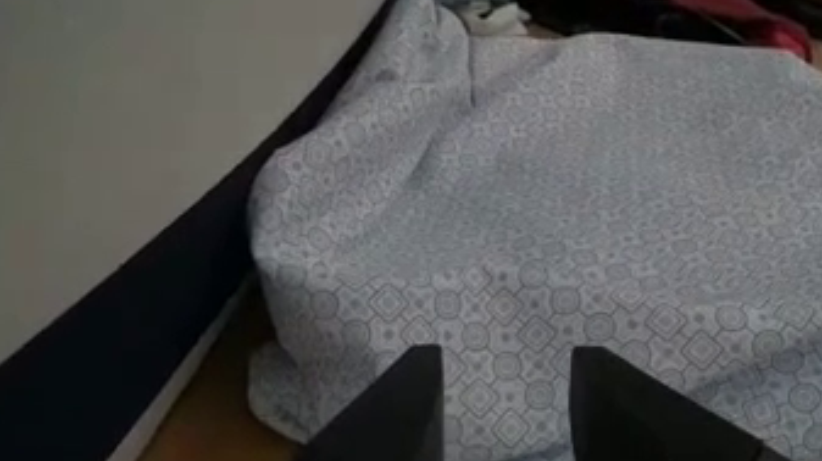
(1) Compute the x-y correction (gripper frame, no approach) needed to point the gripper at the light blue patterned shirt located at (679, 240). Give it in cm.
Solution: right: 5.8, down: 2.0
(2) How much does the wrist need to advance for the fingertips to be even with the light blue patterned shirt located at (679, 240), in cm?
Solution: 11.8
